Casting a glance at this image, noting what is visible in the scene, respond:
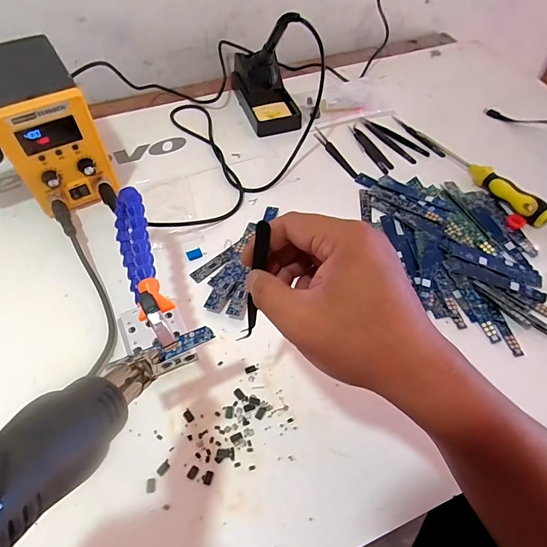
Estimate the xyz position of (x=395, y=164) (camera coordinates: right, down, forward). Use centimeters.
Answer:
(17.0, -15.2, 55.0)

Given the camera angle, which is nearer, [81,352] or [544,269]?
[81,352]

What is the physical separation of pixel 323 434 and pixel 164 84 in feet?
2.056

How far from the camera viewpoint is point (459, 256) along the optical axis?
43.1cm

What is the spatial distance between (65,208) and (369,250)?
0.383 metres

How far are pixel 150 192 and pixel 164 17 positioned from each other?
0.323 m

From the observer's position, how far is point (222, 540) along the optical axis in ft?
0.967

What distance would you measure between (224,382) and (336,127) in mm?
416

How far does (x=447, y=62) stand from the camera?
0.686 meters

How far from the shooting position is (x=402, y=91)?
2.133 ft

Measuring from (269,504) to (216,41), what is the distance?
679 mm

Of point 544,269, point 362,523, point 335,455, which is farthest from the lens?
point 544,269

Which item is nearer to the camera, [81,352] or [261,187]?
[81,352]

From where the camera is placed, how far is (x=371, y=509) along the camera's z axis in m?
0.307

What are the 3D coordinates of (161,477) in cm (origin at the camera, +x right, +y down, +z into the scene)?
(-9.0, 16.5, 31.8)

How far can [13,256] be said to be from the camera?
1.457 feet

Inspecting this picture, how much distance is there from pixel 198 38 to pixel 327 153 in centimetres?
31.7

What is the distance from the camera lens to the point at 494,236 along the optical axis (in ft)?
1.507

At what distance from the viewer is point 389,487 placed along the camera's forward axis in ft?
1.034

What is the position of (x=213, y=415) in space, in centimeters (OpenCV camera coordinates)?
(-5.3, 12.6, 34.9)

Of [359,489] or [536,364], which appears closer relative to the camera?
[359,489]

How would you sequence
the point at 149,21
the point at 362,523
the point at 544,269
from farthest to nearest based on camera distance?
1. the point at 149,21
2. the point at 544,269
3. the point at 362,523

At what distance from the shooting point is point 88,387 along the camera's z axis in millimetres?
181
